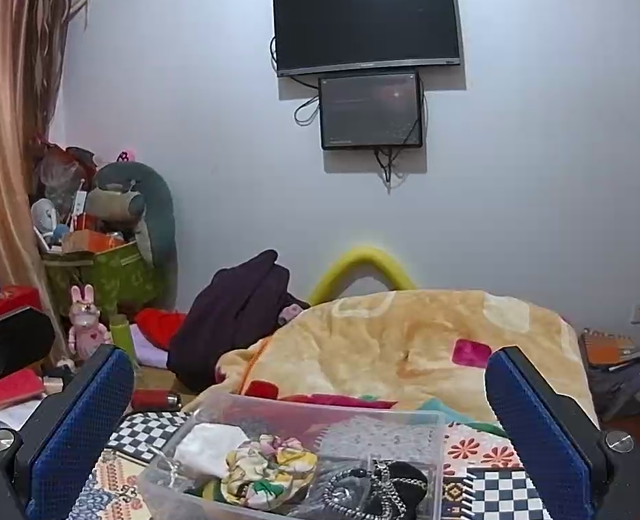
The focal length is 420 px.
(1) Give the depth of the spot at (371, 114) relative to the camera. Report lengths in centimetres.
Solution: 152.7 cm
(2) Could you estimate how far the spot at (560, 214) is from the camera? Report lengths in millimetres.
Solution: 1503 mm
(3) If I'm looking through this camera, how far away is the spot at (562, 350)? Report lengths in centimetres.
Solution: 80.9 cm
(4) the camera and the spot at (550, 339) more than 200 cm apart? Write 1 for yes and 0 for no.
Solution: 0
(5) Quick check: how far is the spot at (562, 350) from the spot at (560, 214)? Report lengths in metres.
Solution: 0.901 m
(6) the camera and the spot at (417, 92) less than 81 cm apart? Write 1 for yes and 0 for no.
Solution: 0
